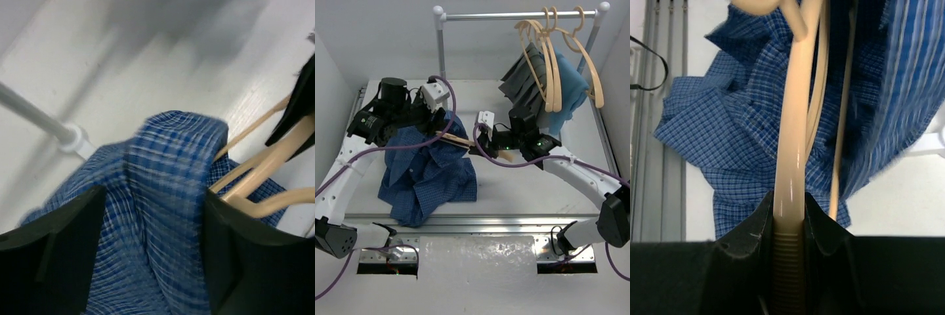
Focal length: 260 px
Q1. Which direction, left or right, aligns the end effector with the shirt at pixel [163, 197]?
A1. right

